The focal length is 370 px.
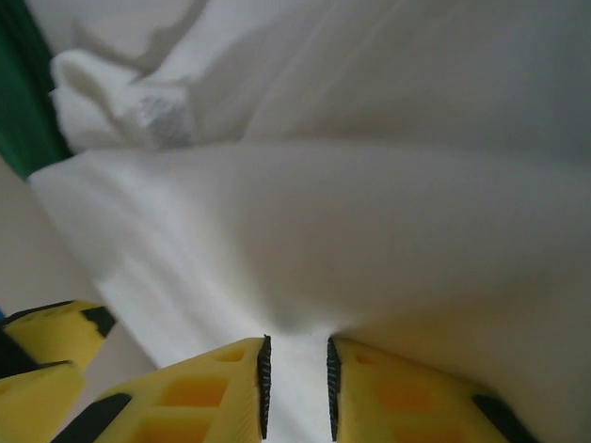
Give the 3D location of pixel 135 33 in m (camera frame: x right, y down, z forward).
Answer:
(-0.054, -0.064, 0.124)

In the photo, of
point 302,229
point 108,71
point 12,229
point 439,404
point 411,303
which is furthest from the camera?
point 12,229

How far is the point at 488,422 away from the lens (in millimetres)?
56

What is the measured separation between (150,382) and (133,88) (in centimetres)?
11.3

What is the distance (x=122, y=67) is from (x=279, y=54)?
3.44 inches

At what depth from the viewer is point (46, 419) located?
0.159 meters

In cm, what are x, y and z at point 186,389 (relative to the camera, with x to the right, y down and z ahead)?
(-2.1, 3.3, 7.1)

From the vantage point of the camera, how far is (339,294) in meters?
0.107

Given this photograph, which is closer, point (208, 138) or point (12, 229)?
point (208, 138)

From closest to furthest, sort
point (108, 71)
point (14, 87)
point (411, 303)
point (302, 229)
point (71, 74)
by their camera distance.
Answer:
point (411, 303)
point (302, 229)
point (108, 71)
point (71, 74)
point (14, 87)

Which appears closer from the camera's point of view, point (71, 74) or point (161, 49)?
point (161, 49)

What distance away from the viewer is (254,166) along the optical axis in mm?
121

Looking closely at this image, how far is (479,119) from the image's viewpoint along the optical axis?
0.061 meters

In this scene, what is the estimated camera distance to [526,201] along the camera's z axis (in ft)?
0.224

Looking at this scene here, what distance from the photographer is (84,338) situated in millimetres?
231

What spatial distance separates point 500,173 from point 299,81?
0.154ft

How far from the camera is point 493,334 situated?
3.13 inches

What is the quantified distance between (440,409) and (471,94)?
5.2 cm

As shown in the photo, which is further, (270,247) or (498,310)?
(270,247)

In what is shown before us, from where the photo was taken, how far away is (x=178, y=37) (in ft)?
0.351

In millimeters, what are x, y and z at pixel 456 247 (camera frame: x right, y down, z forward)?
(35, 6, 79)

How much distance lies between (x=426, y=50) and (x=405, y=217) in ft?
0.124

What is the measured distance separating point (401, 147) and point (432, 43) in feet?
0.084
